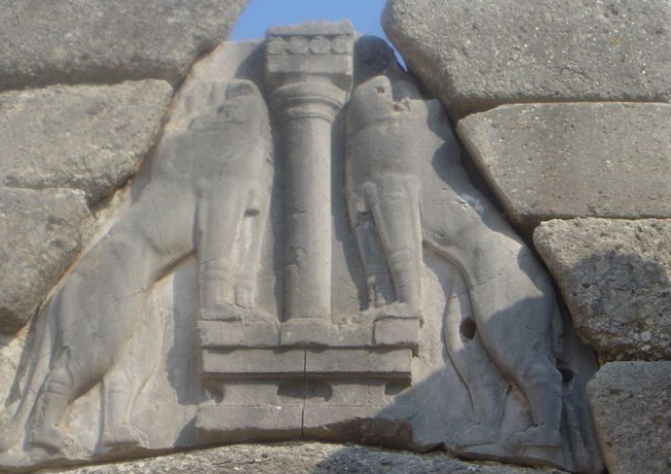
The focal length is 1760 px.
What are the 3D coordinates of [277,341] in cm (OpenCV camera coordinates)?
(-19, 33, 561)

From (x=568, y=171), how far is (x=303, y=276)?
3.18ft

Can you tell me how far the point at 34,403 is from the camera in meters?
5.62

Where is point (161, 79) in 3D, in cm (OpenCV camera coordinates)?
(-62, -56, 625)

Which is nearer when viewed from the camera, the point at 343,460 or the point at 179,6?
the point at 343,460

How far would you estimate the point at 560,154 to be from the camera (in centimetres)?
597

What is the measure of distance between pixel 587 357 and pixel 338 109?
49.2 inches

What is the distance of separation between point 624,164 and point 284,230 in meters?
1.17

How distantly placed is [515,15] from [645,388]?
5.10 ft

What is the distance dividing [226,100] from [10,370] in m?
1.22

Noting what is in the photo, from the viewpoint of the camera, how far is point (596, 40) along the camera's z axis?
246 inches

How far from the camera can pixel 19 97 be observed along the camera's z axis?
20.5 feet

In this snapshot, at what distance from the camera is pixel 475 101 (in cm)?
611

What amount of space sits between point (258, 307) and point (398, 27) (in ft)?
3.88

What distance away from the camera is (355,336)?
561 cm

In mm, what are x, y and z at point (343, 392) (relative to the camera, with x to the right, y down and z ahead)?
(25, 491, 5550)

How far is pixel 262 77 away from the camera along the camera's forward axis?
625cm

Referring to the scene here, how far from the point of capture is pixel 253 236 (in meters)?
5.91

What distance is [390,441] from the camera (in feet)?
18.0
